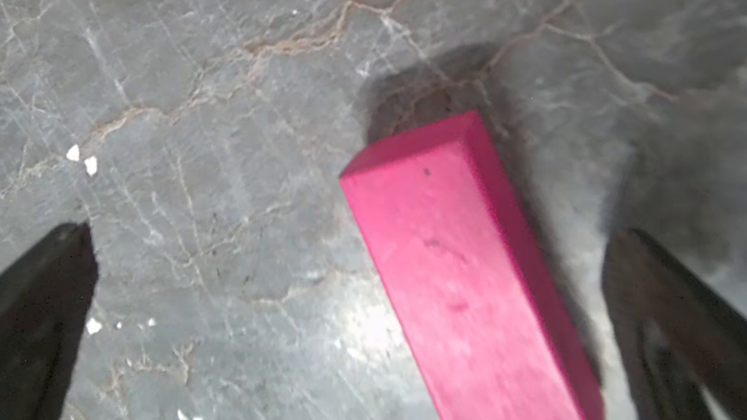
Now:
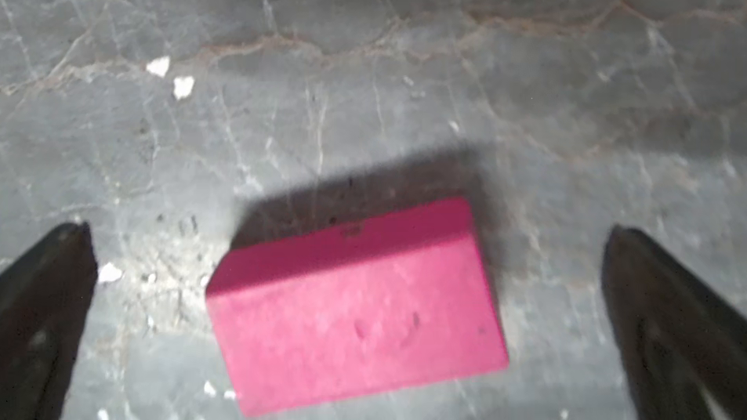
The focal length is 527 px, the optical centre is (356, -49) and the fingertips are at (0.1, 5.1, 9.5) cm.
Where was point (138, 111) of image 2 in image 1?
[72, 192]
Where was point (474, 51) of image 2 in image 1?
[260, 80]
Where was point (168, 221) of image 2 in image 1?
[114, 276]
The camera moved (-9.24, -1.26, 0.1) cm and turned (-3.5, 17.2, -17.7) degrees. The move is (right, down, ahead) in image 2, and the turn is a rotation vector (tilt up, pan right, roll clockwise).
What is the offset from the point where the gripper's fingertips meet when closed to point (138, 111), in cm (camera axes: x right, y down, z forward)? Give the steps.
Same point in image 1: (72, 192)
Lens distortion: small
Without the rotation = (72, 192) rotated by (3.5, -17.2, 17.7) degrees = (-246, 66)
Parallax in x = -246 - 138 = -384 px
Pixels from centre = -246 - 356 = -602 px
Depth = (focal length * move right - pixels from centre * move ahead) / parallax = (527 * (-9.24) - (-602) * 0.1) / (-384) = (-4869.48 - (-60.2)) / (-384) = -4809.28 / (-384) = 12.5 cm
Right of the camera: about -5.2 cm
Down from the camera: about 3.5 cm
From the fingertips = (right, down, depth) - fingertips = (-5.2, 3.5, 12.5) - (0.1, 5.1, 9.5) = (-5.3, -1.6, 3.0) cm
Between the fingers? no
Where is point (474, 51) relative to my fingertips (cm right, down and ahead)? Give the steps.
Same point in image 1: (260, 80)
Lens distortion: small
Without the rotation = (260, 80) rotated by (3.5, -17.2, 17.7) degrees = (51, -5)
Parallax in x = 51 - 474 = -423 px
Pixels from centre = 51 - 356 = -305 px
Depth = (focal length * move right - pixels from centre * move ahead) / parallax = (527 * (-9.24) - (-305) * 0.1) / (-423) = (-4869.48 - (-30.5)) / (-423) = -4838.98 / (-423) = 11.4 cm
Right of the camera: about 2.5 cm
Down from the camera: about 2.0 cm
From the fingertips = (right, down, depth) - fingertips = (2.5, 2.0, 11.4) - (0.1, 5.1, 9.5) = (2.4, -3.1, 1.9) cm
Between the fingers? no
